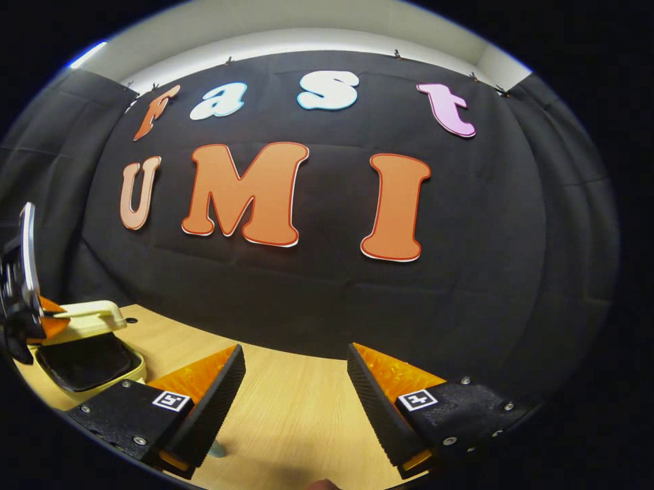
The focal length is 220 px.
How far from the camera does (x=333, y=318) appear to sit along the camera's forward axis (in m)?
0.559

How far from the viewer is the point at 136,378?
224 mm

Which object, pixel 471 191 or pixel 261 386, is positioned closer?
pixel 261 386

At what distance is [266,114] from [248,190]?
0.288 metres

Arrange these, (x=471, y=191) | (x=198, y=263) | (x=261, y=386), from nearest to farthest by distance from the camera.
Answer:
(x=261, y=386) → (x=471, y=191) → (x=198, y=263)

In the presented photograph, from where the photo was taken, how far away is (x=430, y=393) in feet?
0.219

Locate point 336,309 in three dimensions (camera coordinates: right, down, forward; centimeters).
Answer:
(2.9, 19.0, 55.5)

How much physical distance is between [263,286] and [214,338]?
0.289 m

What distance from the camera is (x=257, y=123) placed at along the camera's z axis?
1.759 ft

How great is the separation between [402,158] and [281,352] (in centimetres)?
71.9

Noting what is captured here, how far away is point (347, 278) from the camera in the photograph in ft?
1.774

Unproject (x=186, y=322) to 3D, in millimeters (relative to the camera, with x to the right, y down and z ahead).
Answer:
(-481, 310, 607)

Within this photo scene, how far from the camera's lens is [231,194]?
53.5cm

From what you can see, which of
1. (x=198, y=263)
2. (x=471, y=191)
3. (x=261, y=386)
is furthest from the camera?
(x=198, y=263)

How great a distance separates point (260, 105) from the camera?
0.537 metres

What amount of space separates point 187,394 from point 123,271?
0.919 metres

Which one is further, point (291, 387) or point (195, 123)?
point (195, 123)

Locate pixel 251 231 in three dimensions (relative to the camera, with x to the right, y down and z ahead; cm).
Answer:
(-19.3, -4.0, 53.8)

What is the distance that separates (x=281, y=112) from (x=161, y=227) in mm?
559

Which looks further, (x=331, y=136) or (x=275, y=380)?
(x=331, y=136)

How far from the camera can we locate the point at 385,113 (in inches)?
20.17

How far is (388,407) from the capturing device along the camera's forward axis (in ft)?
0.220

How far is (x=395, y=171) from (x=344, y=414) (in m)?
0.660
